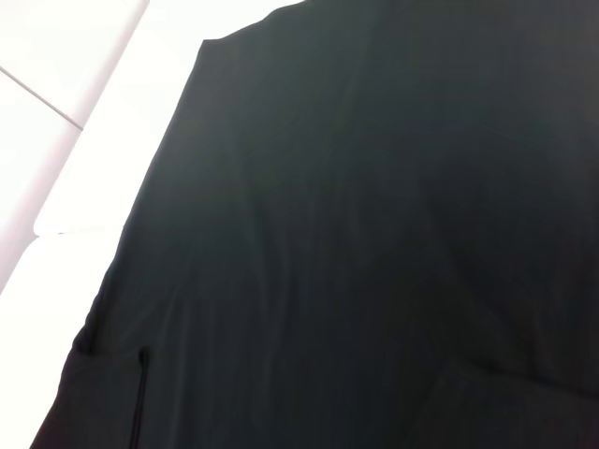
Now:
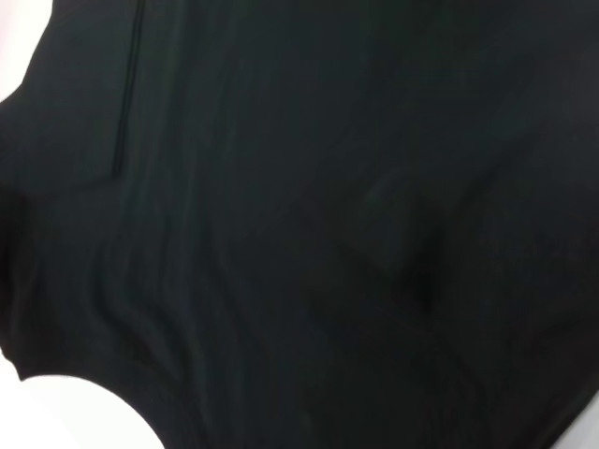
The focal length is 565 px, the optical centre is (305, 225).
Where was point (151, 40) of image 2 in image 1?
[154, 430]
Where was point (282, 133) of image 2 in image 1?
out of view
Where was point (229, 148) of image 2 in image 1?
out of view
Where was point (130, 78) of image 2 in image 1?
out of view
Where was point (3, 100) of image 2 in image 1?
out of view
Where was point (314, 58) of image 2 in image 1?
out of view
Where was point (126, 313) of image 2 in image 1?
out of view
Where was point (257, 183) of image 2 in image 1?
out of view
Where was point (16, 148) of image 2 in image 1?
out of view
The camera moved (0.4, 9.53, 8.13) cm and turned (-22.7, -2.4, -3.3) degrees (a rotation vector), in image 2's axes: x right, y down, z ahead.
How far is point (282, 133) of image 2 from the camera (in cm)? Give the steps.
Same point in image 1: out of view, so can't triangulate
Depth by eye ≈ 30.0 cm
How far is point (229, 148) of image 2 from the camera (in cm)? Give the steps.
Same point in image 1: out of view, so can't triangulate
Depth by eye ≈ 32.1 cm
